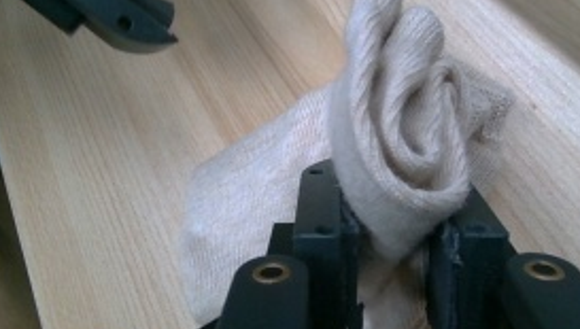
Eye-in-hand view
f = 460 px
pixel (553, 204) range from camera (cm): 10.7
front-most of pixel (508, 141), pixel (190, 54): pixel (508, 141)
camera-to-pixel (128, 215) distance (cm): 15.8
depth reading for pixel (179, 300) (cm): 13.9
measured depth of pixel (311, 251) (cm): 7.0
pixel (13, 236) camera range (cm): 21.1
